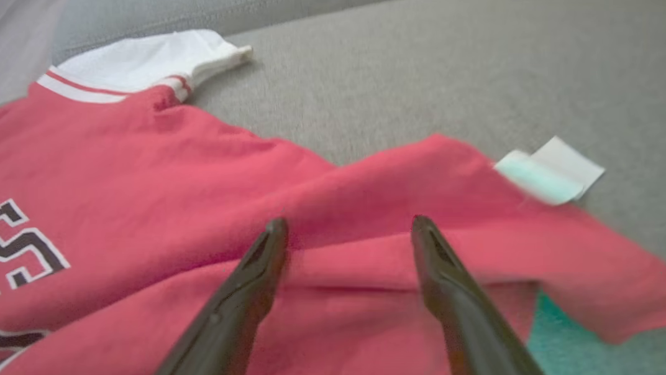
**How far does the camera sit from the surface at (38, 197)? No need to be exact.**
15 centimeters

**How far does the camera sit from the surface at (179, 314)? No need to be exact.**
9 centimeters

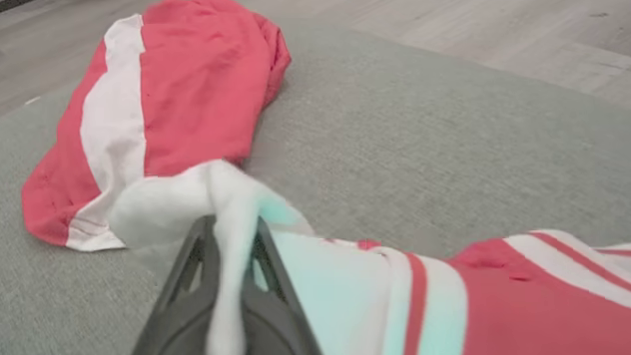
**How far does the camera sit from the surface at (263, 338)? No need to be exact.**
7 centimeters

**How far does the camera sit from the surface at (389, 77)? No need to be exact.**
35 centimeters

